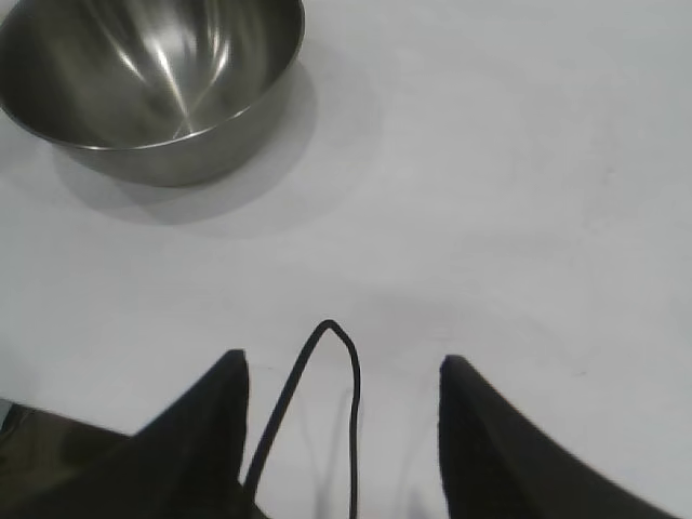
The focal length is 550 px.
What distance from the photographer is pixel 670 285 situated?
339mm

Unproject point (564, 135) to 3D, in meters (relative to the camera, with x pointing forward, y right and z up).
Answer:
(0.403, 0.156, 0.081)

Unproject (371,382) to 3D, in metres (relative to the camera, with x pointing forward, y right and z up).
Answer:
(0.312, 0.012, -0.076)

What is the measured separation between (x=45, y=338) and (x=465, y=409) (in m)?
0.306

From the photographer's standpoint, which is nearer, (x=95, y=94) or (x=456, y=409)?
(x=456, y=409)

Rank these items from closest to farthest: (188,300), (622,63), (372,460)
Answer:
(372,460) → (188,300) → (622,63)

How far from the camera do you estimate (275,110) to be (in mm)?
357

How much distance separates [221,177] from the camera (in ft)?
1.282

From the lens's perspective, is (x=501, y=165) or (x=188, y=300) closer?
(x=188, y=300)

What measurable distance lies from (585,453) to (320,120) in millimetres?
280

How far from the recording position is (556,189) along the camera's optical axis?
378 mm

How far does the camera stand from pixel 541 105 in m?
0.419

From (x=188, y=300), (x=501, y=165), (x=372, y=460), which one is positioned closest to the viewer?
(x=372, y=460)

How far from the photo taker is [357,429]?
299 millimetres

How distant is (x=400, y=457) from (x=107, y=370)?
17.2 centimetres

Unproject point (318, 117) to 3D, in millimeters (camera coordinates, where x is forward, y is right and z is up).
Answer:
(419, -24, 99)

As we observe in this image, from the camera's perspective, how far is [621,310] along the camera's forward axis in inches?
13.03

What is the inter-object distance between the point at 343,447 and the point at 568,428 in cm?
12.0

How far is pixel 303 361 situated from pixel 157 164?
143 millimetres

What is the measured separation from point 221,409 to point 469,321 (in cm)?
25.1

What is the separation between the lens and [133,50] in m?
0.420

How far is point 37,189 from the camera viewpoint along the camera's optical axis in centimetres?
38.8
